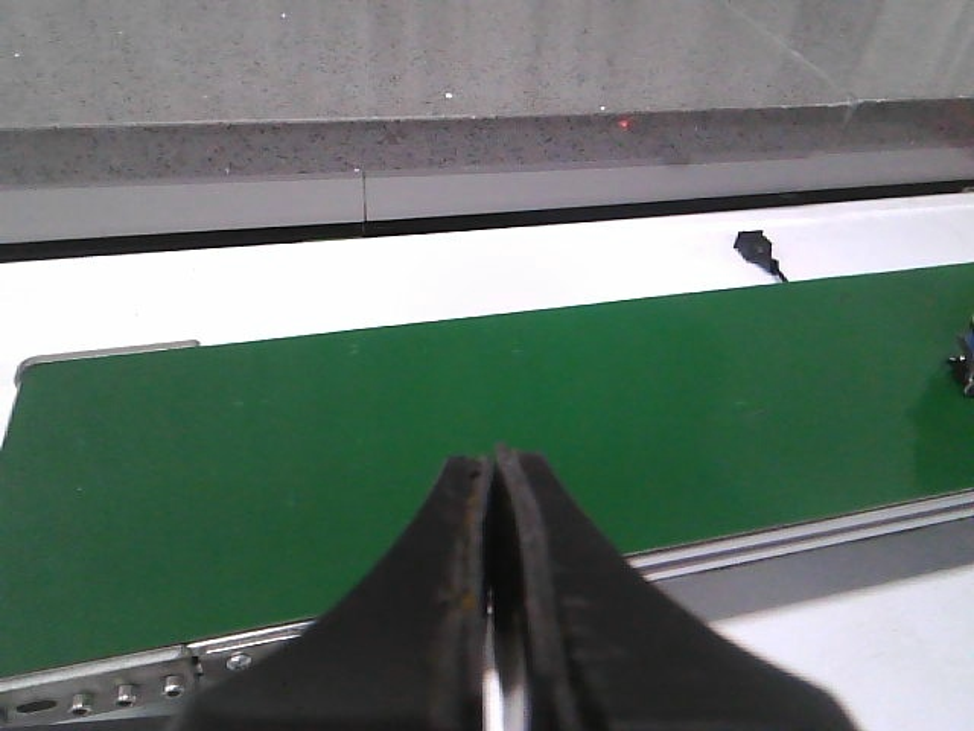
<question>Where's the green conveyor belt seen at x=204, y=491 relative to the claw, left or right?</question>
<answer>Left.</answer>
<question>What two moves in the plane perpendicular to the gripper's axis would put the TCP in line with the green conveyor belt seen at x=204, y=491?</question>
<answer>Left: 11.3 cm, down: 9.5 cm.</answer>
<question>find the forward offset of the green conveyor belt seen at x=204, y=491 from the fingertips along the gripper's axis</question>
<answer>16.9 cm.</answer>
